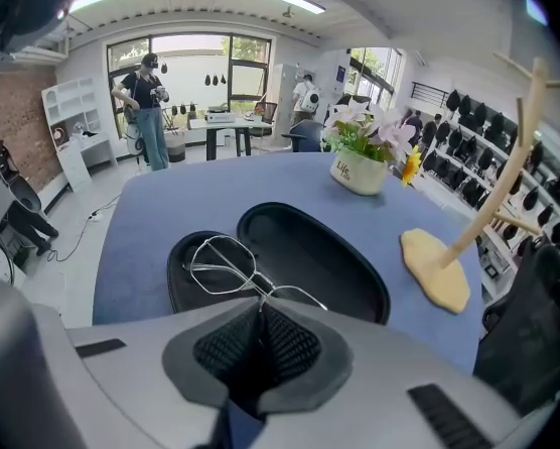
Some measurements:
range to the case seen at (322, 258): 6.1in
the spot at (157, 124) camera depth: 53.3in
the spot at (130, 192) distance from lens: 8.4in
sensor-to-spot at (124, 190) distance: 8.5in
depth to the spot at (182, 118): 104.9in
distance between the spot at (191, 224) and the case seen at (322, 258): 6.7in
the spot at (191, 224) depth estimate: 7.3in
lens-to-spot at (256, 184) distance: 11.2in
